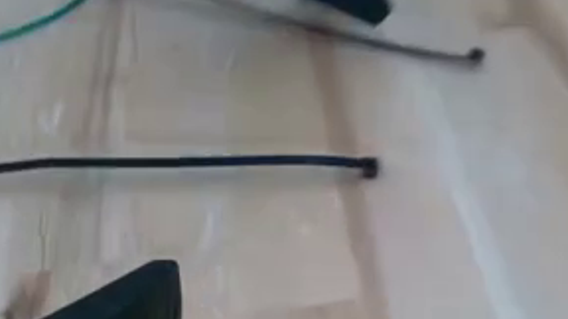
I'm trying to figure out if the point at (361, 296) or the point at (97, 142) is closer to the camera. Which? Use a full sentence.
Of the two, the point at (361, 296) and the point at (97, 142), the one nearest the camera is the point at (361, 296).
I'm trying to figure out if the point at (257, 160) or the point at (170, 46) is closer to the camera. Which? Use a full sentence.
Of the two, the point at (257, 160) and the point at (170, 46), the one nearest the camera is the point at (257, 160).
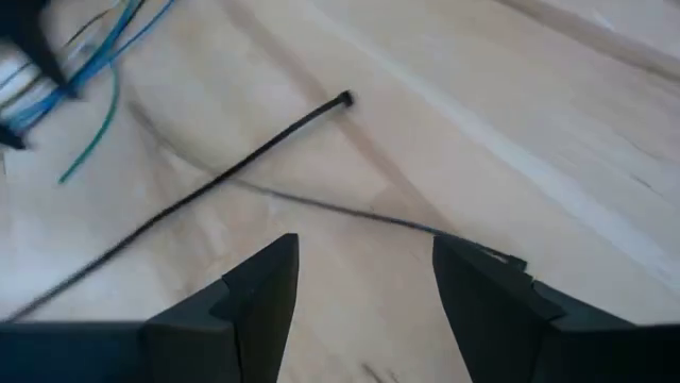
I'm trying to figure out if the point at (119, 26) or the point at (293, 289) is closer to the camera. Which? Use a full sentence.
Of the two, the point at (119, 26) and the point at (293, 289), the one nearest the camera is the point at (293, 289).
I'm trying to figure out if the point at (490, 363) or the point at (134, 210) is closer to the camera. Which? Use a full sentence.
Of the two, the point at (490, 363) and the point at (134, 210), the one nearest the camera is the point at (490, 363).
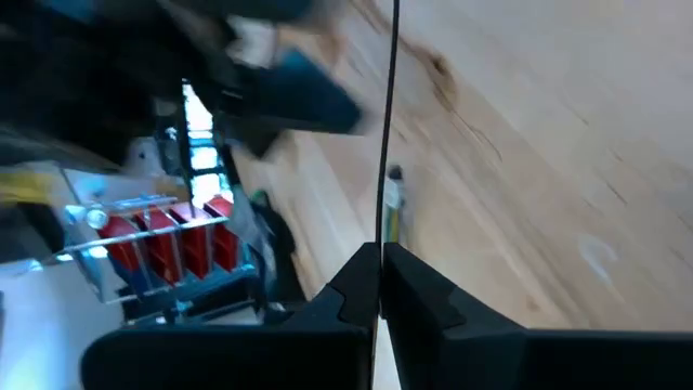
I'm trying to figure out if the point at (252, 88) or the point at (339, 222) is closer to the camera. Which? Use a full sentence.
Of the two, the point at (252, 88) and the point at (339, 222), the one nearest the camera is the point at (252, 88).
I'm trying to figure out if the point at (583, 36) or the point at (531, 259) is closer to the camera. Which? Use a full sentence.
Of the two, the point at (583, 36) and the point at (531, 259), the one nearest the camera is the point at (583, 36).
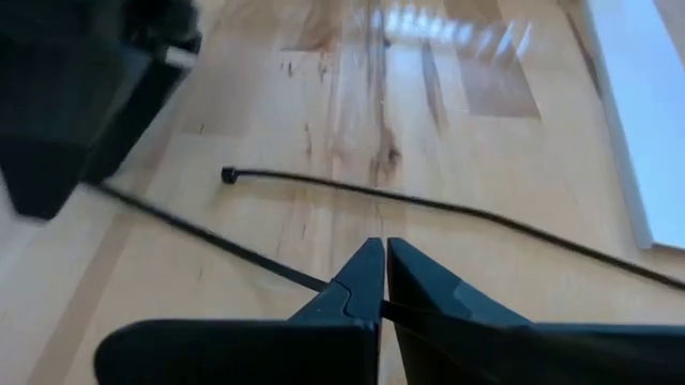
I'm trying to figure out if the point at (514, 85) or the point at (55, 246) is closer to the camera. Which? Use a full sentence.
Of the two, the point at (514, 85) and the point at (55, 246), the one nearest the camera is the point at (55, 246).
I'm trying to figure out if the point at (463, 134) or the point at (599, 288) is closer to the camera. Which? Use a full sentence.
Of the two, the point at (463, 134) and the point at (599, 288), the one nearest the camera is the point at (599, 288).
